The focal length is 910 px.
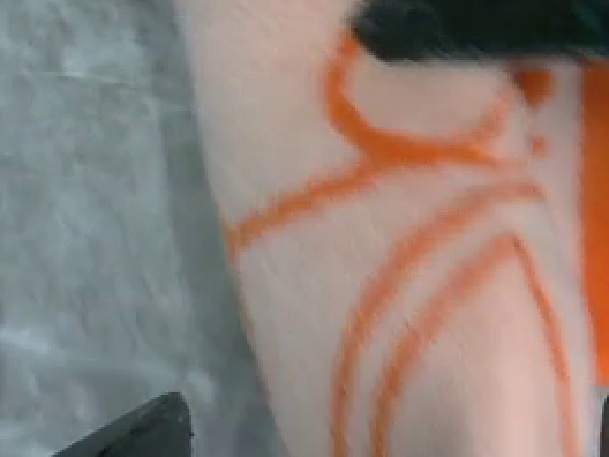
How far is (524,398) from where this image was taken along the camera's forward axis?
194mm

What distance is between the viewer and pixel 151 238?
9.68 inches

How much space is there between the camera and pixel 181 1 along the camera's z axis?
20.2 cm

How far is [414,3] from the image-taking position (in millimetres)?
188

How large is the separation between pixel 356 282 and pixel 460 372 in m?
0.029

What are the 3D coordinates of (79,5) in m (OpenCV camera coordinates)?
(-0.053, -0.053, 0.232)

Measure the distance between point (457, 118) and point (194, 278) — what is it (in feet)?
0.299

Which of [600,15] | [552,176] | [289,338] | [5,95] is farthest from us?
[552,176]

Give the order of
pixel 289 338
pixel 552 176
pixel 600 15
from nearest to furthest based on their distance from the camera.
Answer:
pixel 600 15 → pixel 289 338 → pixel 552 176

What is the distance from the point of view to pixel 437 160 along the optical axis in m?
0.194

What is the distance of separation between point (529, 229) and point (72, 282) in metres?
0.118

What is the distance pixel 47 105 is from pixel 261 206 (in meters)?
0.068

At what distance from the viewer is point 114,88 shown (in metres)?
0.237

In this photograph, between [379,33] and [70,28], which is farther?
[70,28]

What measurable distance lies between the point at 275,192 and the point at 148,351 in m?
0.076

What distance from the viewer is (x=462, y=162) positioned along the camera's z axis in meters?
0.195

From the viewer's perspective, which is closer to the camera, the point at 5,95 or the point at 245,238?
the point at 245,238

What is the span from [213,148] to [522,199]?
0.070m

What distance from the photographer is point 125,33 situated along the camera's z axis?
9.29 inches

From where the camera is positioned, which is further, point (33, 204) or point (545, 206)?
point (33, 204)

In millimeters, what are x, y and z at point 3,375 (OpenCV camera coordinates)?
(-77, 38, 242)

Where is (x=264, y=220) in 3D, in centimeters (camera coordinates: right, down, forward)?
(-0.8, -0.1, 20.0)

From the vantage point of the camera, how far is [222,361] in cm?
25.6
